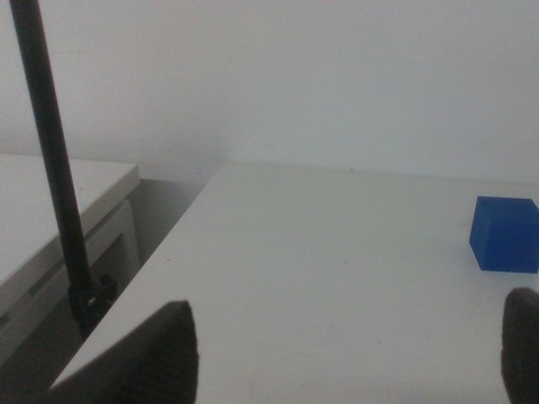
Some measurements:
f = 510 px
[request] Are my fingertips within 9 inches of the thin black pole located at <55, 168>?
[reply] No.
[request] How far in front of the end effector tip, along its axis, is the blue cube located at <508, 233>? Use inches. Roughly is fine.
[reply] 12
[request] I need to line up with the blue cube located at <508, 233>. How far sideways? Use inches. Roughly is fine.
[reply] 6 right
